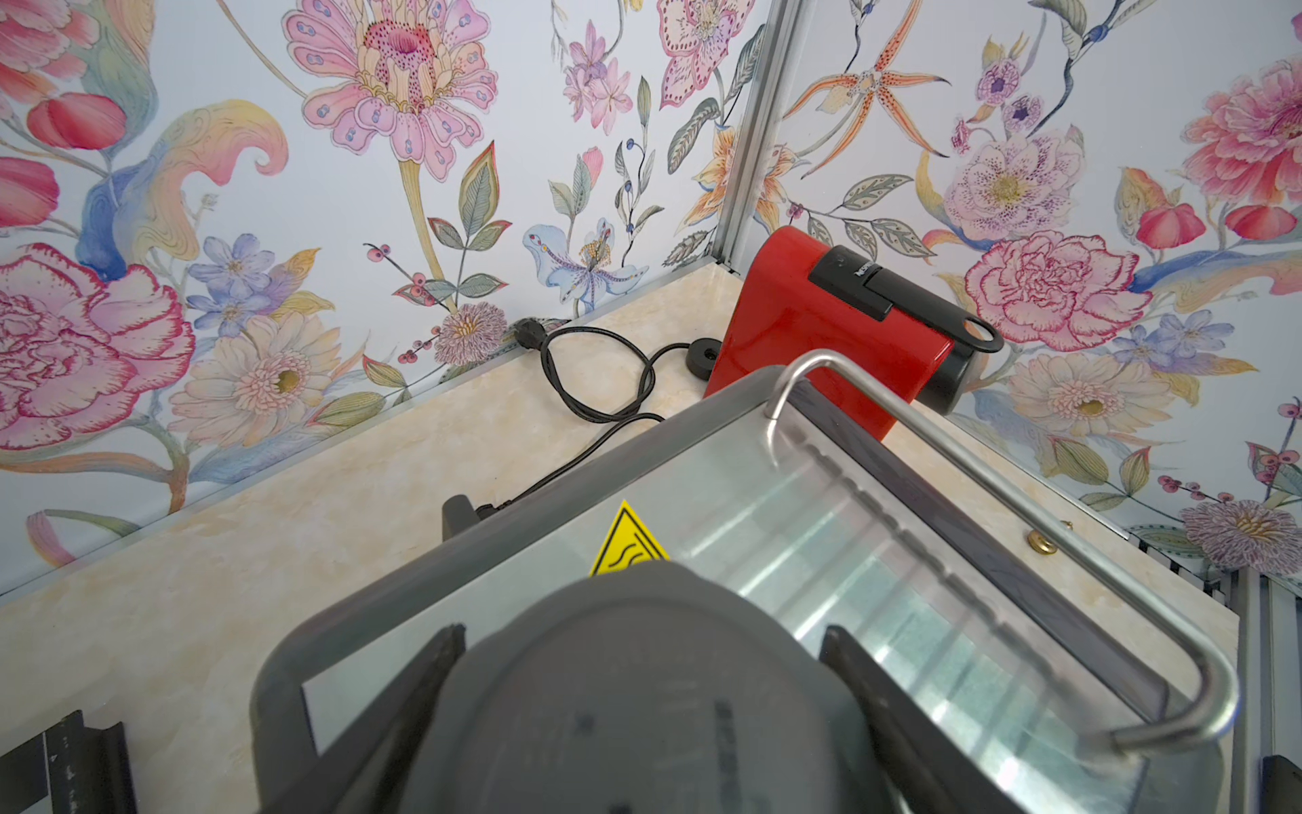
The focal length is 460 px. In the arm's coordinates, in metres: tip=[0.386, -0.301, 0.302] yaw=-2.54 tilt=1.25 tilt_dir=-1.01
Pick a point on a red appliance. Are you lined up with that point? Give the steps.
Red appliance: at (820, 298)
Where the gripper would land if lowered straight down: (589, 806)
Offset right in the image ≈ 0.168 m
Offset up in the image ≈ 0.309 m
Image right, in the arm's axes = (cos(yaw), sin(yaw)) = (cos(-2.54), sin(-2.54)) = (-0.824, -0.566)
Image up, in the arm's axes = (-sin(yaw), cos(yaw)) = (0.566, -0.824)
Move = offset right × image right + offset up × image up = 0.168 × (-0.824, -0.566) + 0.309 × (0.566, -0.824) = (0.036, -0.350) m
Target = tip + move = (0.386, -0.301) + (0.036, -0.350) = (0.422, -0.651) m
Length of the move = √(0.036² + (-0.350)²) = 0.352 m
Lined up (within 0.02 m)? 0.352 ≥ 0.02, so no
